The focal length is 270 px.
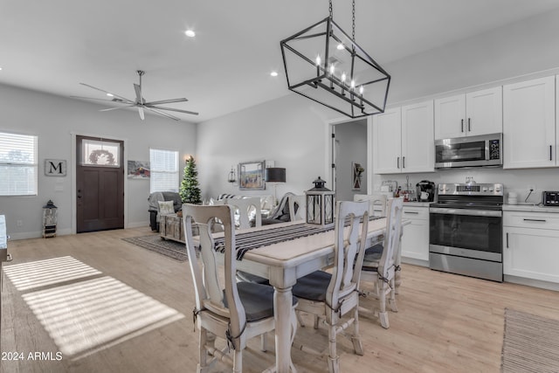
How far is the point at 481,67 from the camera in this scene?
3.68m

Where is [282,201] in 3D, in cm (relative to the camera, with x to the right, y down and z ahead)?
(5, 26, 482)

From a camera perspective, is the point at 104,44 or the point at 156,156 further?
the point at 156,156

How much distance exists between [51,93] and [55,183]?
76.5 inches

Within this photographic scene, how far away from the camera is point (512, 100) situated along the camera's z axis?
3316mm

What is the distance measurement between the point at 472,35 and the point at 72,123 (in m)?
7.83

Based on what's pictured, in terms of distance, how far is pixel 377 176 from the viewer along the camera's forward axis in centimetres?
462

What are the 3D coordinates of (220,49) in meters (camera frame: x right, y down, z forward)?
(-0.87, -2.02, 4.04)

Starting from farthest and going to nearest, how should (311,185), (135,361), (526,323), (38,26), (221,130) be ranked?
(221,130) → (311,185) → (38,26) → (526,323) → (135,361)

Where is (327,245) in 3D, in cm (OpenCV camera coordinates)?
(29, 35, 165)

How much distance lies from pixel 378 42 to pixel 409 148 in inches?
62.2

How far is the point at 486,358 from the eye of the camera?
1.83 m

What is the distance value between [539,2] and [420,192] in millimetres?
2519

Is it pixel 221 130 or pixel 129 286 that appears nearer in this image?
pixel 129 286

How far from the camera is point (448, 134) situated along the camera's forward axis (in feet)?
12.3

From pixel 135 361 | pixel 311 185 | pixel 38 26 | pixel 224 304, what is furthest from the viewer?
pixel 311 185

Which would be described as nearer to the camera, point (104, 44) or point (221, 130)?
point (104, 44)

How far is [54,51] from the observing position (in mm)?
4105

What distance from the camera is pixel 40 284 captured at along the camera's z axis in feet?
10.5

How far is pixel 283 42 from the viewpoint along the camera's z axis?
5.89 ft

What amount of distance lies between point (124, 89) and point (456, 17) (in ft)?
19.0

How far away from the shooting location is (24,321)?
2303mm

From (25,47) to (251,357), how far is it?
5.17 m
